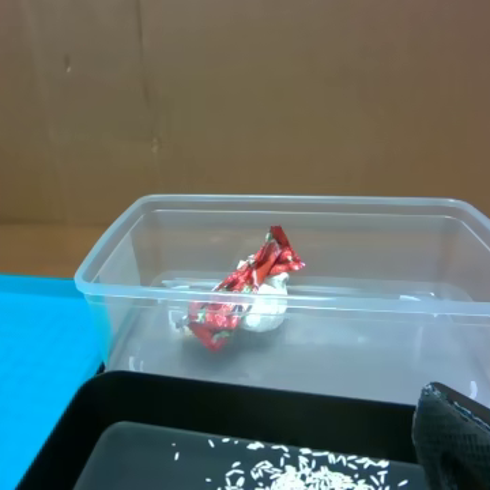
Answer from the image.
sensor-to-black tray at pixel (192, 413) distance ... 31 cm.
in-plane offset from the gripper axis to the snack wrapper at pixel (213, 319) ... Right by 1 cm; down by 10 cm.
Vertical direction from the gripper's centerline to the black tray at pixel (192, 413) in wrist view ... Down.
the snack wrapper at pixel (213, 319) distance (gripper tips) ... 20 cm.
